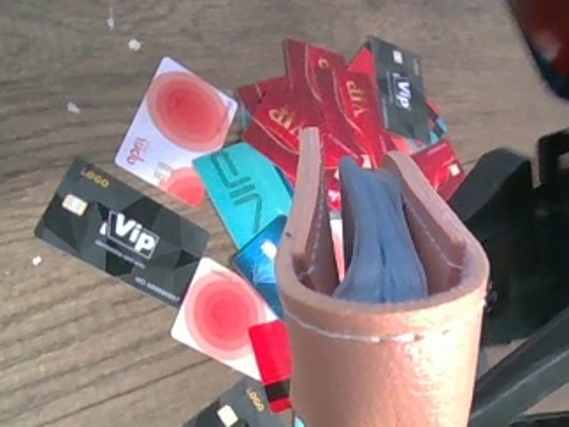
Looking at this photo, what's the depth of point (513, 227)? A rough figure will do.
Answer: 0.21 m.
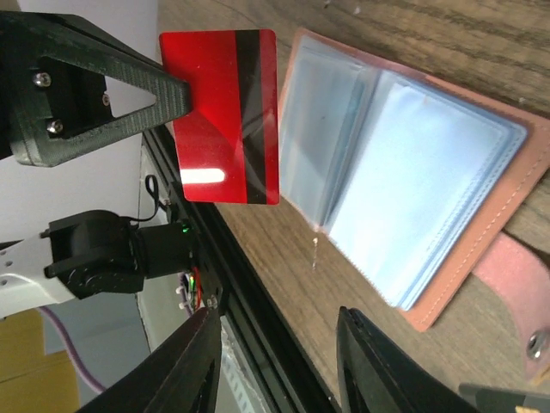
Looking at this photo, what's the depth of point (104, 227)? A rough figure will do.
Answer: 0.35 m.
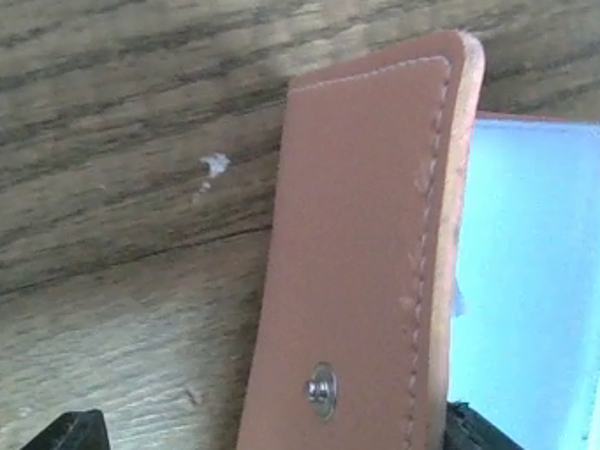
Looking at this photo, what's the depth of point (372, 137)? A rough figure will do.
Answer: 0.11 m.
